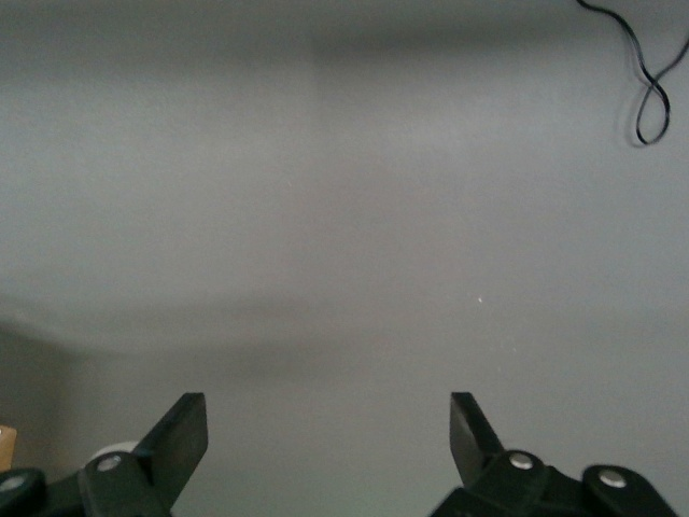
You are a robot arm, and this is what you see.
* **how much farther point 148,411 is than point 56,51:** 9.7 cm
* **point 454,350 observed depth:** 57.5 cm
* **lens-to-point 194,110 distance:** 51.8 cm
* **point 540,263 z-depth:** 54.7 cm
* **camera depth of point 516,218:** 53.6 cm
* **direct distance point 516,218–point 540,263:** 7.0 cm
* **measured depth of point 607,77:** 49.8 cm
